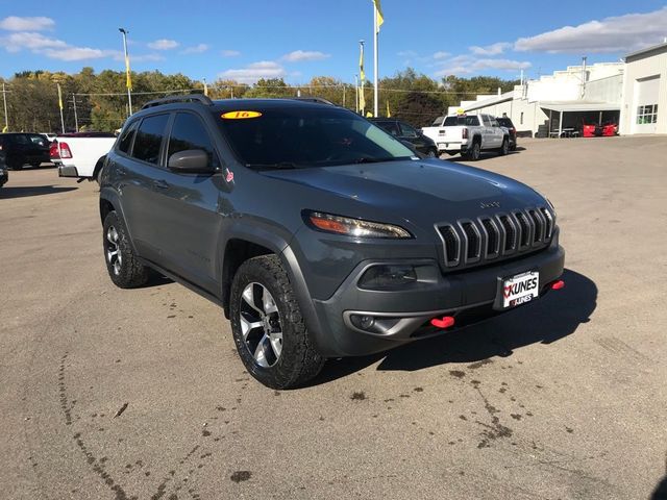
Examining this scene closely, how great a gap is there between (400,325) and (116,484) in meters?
1.58

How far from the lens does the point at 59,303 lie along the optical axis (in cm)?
542

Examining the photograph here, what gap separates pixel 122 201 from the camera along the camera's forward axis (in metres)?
5.34

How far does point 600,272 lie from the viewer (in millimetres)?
5973

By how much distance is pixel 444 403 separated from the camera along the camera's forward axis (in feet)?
10.8

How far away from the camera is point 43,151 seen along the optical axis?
83.2 feet

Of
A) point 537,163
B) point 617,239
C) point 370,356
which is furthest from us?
point 537,163

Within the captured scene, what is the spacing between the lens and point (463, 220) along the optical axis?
309cm

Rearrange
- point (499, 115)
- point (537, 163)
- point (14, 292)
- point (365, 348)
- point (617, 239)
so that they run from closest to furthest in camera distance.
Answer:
point (365, 348), point (14, 292), point (617, 239), point (537, 163), point (499, 115)

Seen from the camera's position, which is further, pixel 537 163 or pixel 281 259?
pixel 537 163

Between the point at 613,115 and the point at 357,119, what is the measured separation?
163ft

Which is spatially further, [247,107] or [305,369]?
[247,107]

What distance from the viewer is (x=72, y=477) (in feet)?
8.82

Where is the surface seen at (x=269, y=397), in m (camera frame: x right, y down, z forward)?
(-0.40, 0.91, 3.43)

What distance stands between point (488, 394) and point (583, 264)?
3541 millimetres

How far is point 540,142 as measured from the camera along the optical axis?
37.0 m

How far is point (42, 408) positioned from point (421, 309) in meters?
2.35

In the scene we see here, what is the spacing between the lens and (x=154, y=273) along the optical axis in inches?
237

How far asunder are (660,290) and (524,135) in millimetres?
55158

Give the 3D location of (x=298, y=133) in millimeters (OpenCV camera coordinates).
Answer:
(-266, -885, 4234)

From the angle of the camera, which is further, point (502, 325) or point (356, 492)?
point (502, 325)

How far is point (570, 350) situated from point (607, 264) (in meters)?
2.76

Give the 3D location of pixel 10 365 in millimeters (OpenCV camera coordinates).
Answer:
(-2319, 828, 3998)
